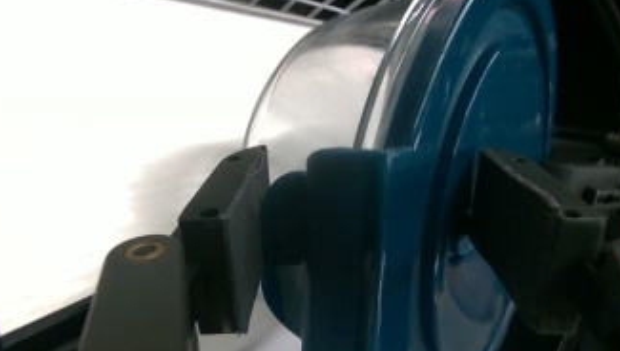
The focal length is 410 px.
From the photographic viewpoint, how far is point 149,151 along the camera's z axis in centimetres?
28.7

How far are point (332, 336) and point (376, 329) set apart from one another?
0.036 ft

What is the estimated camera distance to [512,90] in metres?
0.15

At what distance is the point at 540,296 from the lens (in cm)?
7.7

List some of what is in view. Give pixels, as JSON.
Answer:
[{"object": "lid", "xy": [475, 151]}]

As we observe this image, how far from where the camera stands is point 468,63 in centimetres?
10.5

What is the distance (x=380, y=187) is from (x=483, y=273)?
10.2cm

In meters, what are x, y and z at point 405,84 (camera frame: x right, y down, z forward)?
(0.022, -0.021, 0.093)

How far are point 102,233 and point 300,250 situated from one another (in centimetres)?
21.5

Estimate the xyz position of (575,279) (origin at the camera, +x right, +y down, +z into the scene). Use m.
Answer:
(0.051, 0.020, 0.074)

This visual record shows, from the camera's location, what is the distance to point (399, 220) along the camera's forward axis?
88 millimetres

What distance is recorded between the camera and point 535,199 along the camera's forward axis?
8.0cm

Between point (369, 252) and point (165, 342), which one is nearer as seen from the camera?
point (165, 342)

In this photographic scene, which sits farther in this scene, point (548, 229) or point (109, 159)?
point (109, 159)

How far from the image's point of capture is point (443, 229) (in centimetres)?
10.5

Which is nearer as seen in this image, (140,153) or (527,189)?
(527,189)

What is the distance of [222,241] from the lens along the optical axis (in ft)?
0.26

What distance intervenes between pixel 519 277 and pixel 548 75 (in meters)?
0.14
